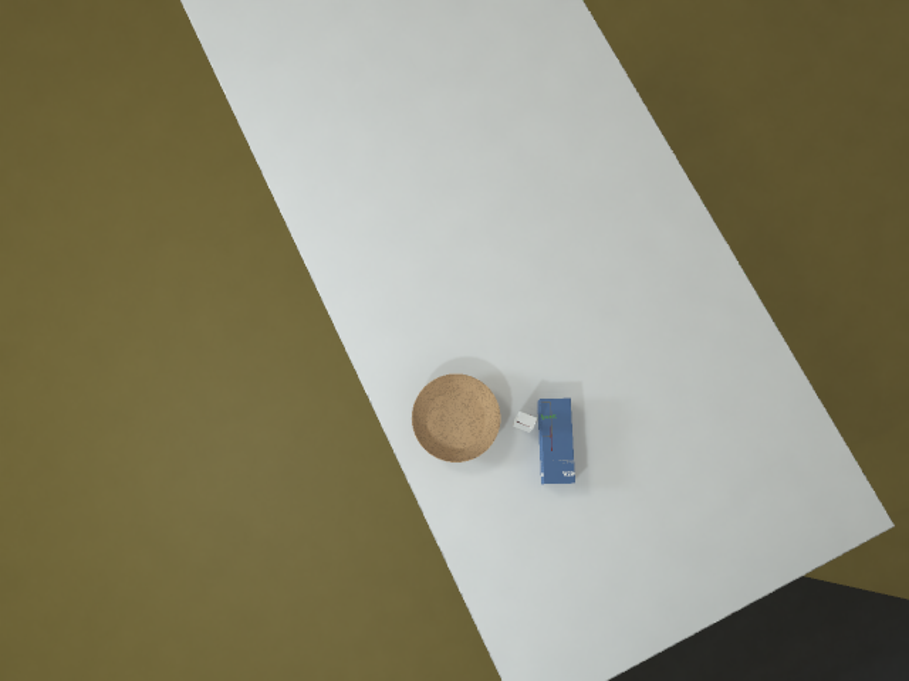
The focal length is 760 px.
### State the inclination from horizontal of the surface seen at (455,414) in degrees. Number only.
0

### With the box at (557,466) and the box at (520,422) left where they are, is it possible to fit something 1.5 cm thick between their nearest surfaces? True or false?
False

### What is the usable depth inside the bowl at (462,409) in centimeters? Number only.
2.7

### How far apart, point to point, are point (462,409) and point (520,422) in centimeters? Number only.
10.3

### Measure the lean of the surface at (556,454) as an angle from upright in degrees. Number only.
90

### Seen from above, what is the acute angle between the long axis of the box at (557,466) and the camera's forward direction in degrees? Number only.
2

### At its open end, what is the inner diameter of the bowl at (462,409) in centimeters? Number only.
12.8

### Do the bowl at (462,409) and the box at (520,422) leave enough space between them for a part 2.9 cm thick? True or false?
False

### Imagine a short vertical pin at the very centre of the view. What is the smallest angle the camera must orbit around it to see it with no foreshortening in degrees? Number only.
78

